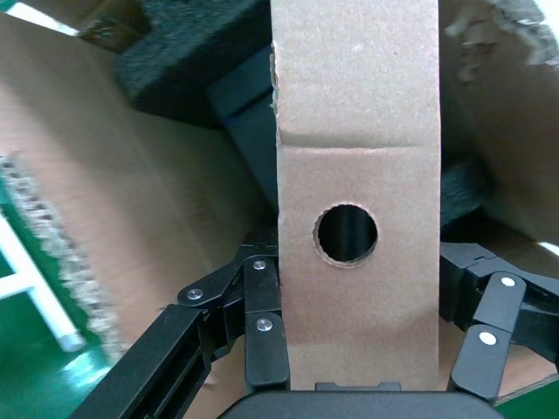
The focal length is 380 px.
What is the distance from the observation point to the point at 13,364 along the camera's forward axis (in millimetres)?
1366

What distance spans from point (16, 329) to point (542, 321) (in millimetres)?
1593

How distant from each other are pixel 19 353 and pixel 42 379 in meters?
0.11

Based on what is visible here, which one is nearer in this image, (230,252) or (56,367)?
(230,252)

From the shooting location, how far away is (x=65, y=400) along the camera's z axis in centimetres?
135.8

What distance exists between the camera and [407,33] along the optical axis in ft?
0.38

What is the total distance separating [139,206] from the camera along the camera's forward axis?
13.08 inches

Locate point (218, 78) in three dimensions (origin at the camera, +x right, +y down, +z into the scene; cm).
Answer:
(-6.5, -14.4, 42.6)

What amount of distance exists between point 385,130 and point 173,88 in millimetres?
332

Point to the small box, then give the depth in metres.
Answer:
(355, 131), 0.120 metres

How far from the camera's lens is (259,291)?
0.11 meters

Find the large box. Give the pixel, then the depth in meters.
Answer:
(76,175), 0.290 meters

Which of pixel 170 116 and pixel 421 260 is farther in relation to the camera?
pixel 170 116

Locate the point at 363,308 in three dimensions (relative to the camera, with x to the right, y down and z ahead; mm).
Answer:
(29, 34, 126)

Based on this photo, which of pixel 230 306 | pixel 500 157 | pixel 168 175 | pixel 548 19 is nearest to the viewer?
pixel 230 306

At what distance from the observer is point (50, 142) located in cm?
28.5

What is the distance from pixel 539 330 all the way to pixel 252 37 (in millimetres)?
366

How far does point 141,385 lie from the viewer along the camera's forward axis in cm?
8.3

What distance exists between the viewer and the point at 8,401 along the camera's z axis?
4.620 feet
